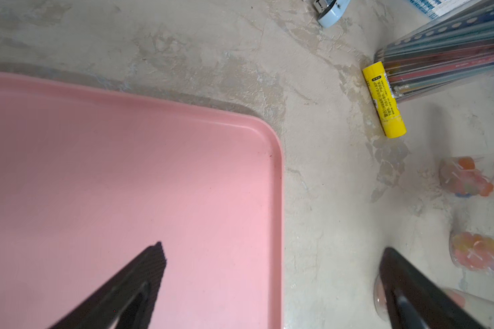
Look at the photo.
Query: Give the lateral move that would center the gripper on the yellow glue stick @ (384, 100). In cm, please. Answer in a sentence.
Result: The horizontal offset in the image from the tool tip to the yellow glue stick @ (384, 100) is 14.7 cm right.
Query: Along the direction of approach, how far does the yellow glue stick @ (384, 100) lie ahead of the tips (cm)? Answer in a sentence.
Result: The gripper's remaining advance to be level with the yellow glue stick @ (384, 100) is 21.8 cm.
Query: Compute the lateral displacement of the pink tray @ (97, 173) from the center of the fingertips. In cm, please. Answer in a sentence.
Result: The side-to-side move that centers the gripper on the pink tray @ (97, 173) is 11.1 cm left.
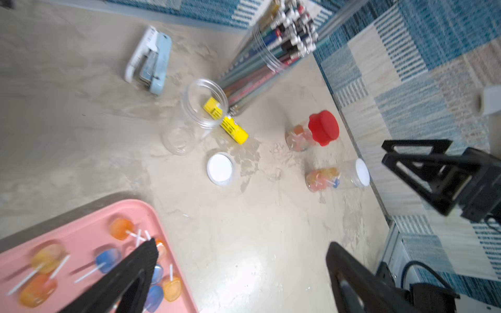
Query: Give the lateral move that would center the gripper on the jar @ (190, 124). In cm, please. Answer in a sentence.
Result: The horizontal offset in the image from the tool tip to the jar @ (190, 124) is 5.8 cm left.
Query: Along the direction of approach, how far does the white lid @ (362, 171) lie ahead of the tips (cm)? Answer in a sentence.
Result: The gripper's remaining advance to be level with the white lid @ (362, 171) is 23.8 cm.
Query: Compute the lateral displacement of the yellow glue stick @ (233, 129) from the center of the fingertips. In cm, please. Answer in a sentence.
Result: The side-to-side move that centers the gripper on the yellow glue stick @ (233, 129) is 1.6 cm left.
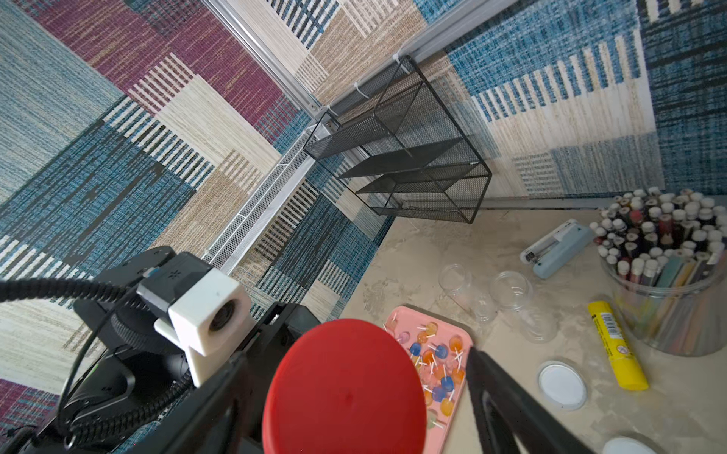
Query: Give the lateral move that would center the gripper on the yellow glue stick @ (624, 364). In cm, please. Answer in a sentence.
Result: The horizontal offset in the image from the tool tip to the yellow glue stick @ (624, 364) is 31.8 cm right.
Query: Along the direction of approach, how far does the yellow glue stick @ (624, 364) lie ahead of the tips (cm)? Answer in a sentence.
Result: The gripper's remaining advance to be level with the yellow glue stick @ (624, 364) is 14.4 cm.
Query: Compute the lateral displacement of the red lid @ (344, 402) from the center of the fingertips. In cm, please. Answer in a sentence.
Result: The side-to-side move that centers the gripper on the red lid @ (344, 402) is 0.5 cm left.
